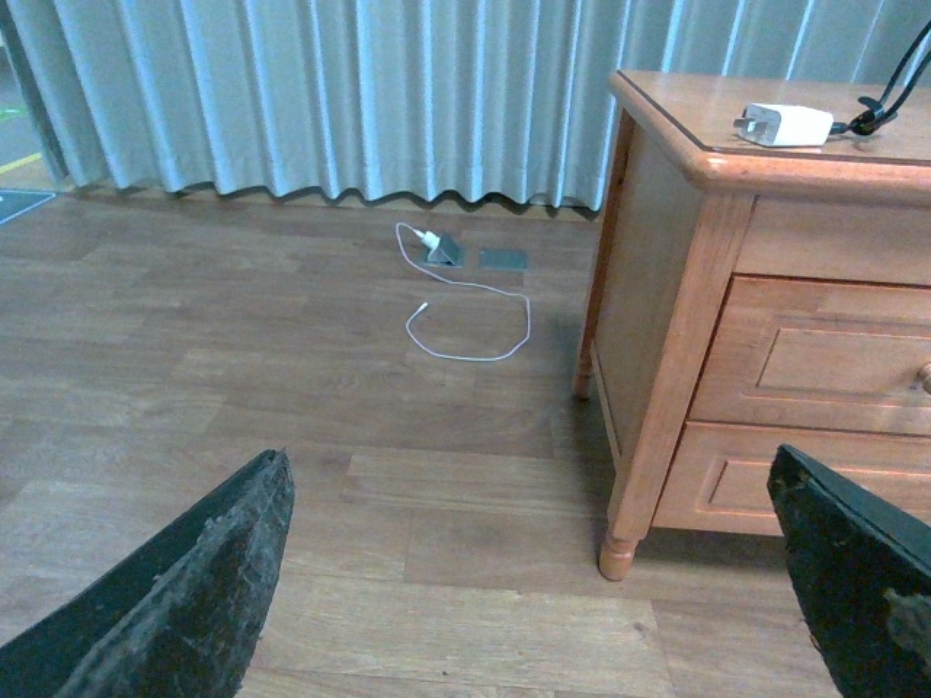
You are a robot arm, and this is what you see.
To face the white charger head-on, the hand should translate 0.199 m right and 0.010 m up.
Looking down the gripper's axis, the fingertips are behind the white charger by 0.344 m.
